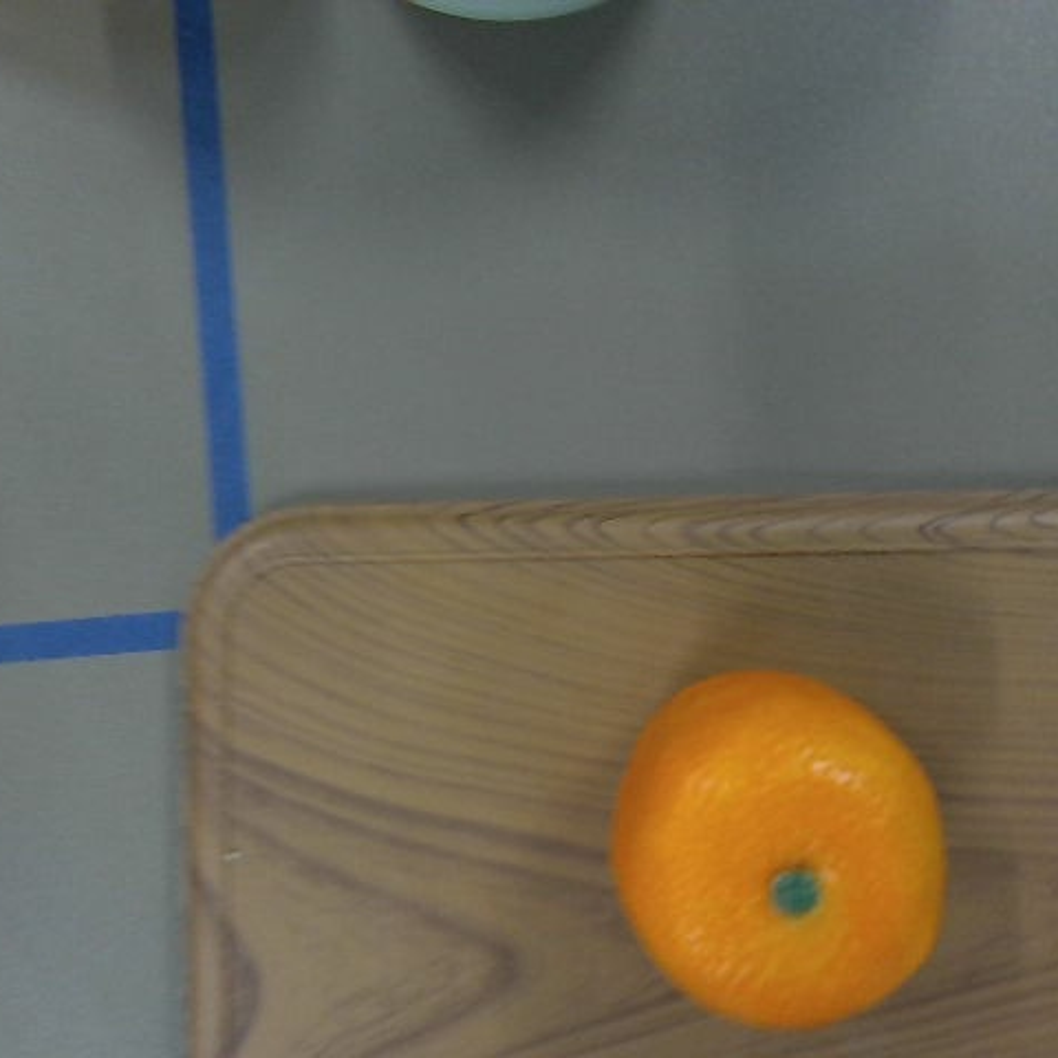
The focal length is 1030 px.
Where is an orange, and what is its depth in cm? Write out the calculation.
Pixel: (779, 854)
Edge pixels: (613, 850), (944, 850)
Apparent span = 944 - 613 = 331 px
Actual span ≈ 6.8 cm
Distance from the camera = focal length · actual span / apparent span = 1030 · 6.8 / 331 = 21.2 cm
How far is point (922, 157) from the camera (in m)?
0.269
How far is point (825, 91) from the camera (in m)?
0.269
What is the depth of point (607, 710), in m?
0.255
